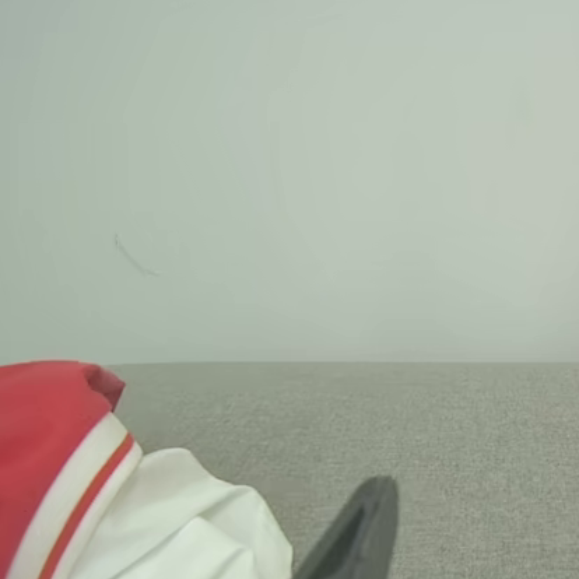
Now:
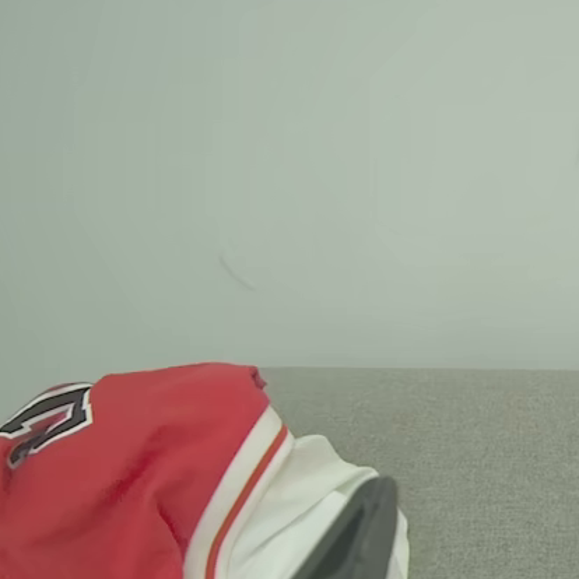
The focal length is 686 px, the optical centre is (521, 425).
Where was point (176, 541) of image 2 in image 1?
out of view
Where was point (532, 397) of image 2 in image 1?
[459, 394]
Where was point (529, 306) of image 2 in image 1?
[466, 292]
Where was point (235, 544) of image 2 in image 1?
out of view
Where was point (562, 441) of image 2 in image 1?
[490, 446]
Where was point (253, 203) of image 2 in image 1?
[151, 177]
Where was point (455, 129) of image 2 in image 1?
[377, 93]
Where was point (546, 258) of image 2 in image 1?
[483, 238]
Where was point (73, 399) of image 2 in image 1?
out of view
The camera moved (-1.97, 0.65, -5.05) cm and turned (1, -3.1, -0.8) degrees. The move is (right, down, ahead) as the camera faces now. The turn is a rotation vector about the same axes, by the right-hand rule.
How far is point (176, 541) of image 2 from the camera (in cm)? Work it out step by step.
In image 1: out of view, so can't triangulate
Estimated depth ~ 25.8 cm
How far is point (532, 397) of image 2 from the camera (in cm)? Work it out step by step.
In image 1: (459, 394)
Lens distortion: small
With the camera's turn undone = (459, 394) rotated by (-1, 3.1, 0.8) degrees = (497, 405)
Parallax in x = 497 - 532 = -35 px
Pixels from centre = 497 - 521 = -24 px
Depth = (focal length * move right - pixels from centre * move ahead) / parallax = (686 * (-1.97) - (-24) * (-5.05)) / (-35) = (-1351.42 - 121.2) / (-35) = -1472.62 / (-35) = 42.1 cm
